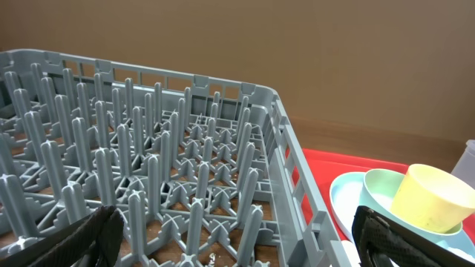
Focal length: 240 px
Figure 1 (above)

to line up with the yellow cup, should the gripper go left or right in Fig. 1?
right
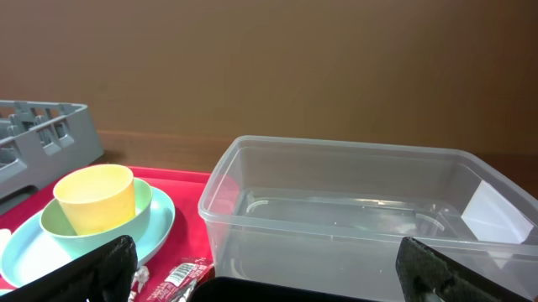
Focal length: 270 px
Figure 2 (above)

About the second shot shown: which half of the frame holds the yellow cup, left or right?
left
